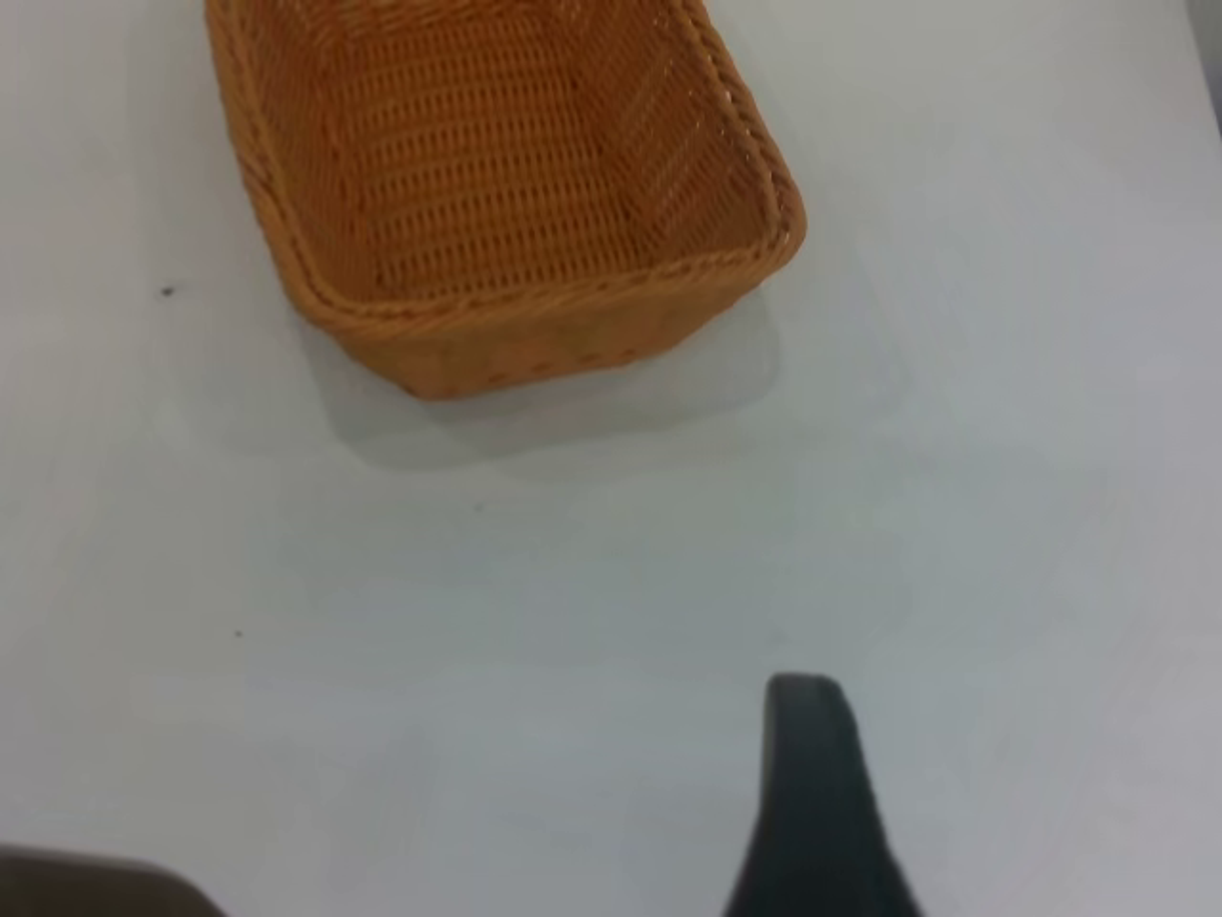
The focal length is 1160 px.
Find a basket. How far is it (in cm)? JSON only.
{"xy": [506, 191], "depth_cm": 55.4}
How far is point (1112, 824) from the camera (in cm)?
42.7
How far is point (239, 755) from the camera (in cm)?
41.9
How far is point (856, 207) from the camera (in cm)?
57.3
